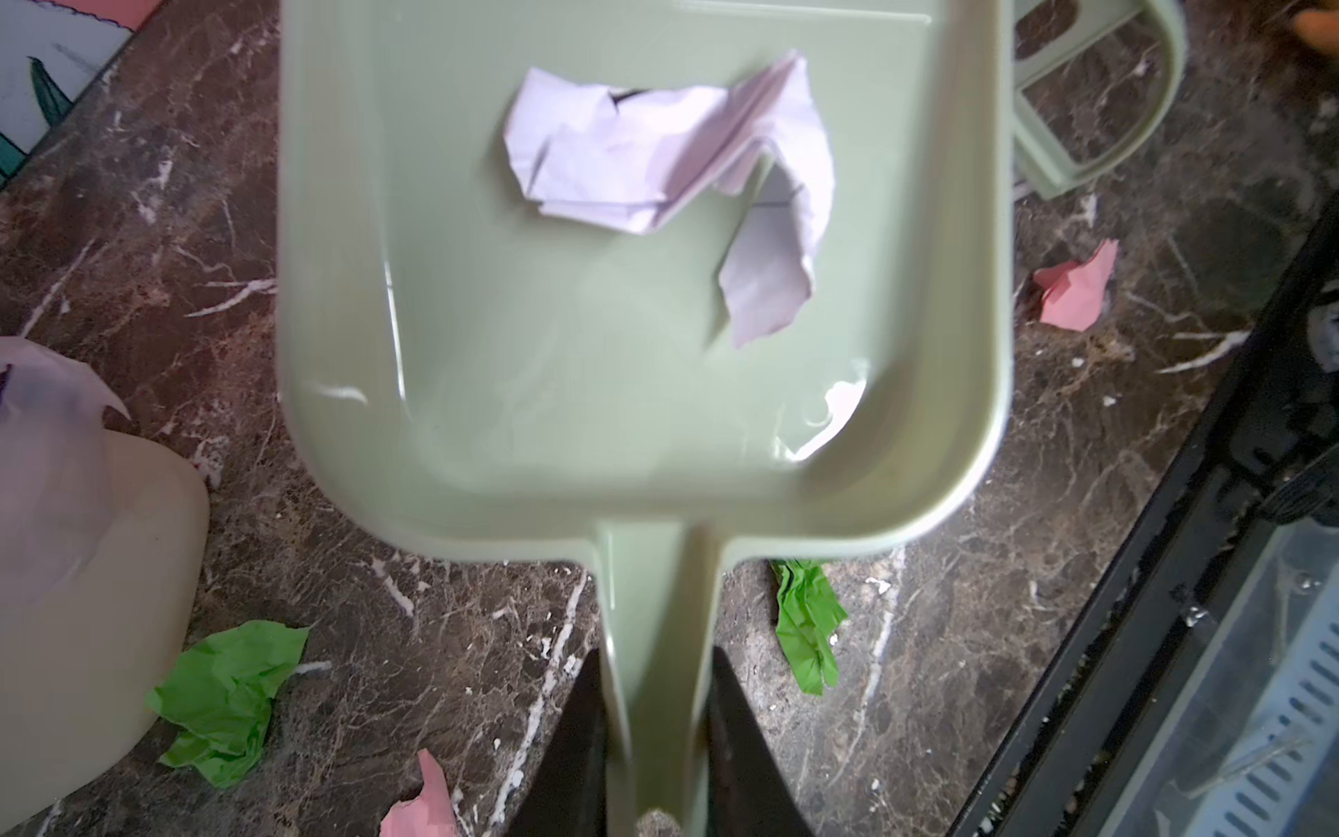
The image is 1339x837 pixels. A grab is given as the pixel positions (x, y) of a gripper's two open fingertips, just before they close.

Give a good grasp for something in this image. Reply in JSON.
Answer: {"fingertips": [[1018, 282], [1118, 292]]}

